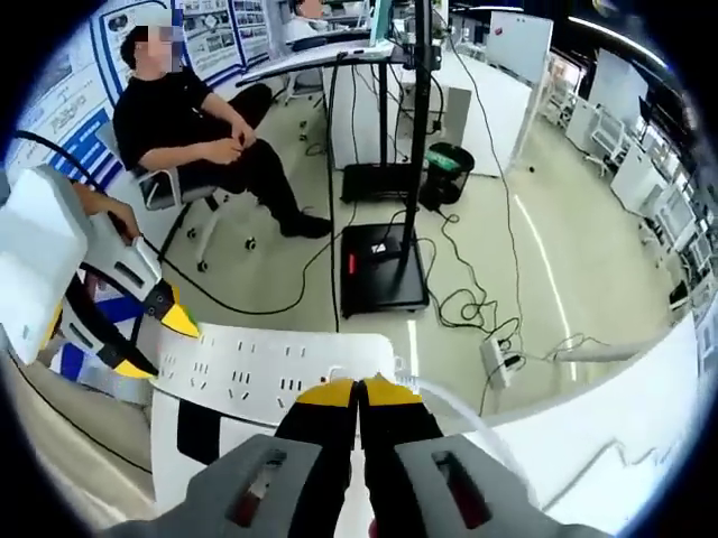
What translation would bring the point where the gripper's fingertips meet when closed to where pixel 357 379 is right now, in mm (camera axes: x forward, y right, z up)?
(20, -12, -16)

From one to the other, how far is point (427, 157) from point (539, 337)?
1.033m

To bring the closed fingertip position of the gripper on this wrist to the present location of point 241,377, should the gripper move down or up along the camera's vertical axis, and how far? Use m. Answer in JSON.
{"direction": "down", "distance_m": 0.022}

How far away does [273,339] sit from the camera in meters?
0.167

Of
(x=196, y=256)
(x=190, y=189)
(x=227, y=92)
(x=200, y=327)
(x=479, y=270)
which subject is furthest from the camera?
(x=227, y=92)

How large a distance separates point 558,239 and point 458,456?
1.653m

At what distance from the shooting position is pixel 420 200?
1290mm

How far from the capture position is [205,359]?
0.156 meters

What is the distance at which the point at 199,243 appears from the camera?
4.131 feet

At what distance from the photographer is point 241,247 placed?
1.209 meters

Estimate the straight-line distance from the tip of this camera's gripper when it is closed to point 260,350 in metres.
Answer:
0.091

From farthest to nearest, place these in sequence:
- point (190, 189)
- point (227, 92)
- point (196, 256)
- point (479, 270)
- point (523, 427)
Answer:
point (227, 92) > point (196, 256) > point (479, 270) > point (190, 189) > point (523, 427)

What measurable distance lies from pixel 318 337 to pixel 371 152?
4.769ft

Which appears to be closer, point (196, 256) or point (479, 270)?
point (479, 270)

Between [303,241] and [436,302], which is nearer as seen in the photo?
[436,302]

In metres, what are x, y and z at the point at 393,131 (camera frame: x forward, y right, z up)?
(1.208, 0.206, 0.832)

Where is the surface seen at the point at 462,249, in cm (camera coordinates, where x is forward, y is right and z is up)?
(109.7, 52.1, 11.6)

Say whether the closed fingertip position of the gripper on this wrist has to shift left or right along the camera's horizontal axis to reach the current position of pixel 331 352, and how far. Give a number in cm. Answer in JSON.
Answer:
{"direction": "left", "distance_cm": 3.0}

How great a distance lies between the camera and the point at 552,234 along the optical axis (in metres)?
1.116

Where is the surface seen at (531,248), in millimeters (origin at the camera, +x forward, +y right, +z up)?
(1075, 980, 139)

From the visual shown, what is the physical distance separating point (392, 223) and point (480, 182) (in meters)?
0.804

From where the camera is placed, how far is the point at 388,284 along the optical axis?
3.160 ft

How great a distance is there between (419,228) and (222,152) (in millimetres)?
964

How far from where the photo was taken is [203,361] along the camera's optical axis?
154 millimetres

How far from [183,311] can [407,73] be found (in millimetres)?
1352

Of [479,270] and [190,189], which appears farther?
[479,270]

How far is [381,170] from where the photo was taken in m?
1.254
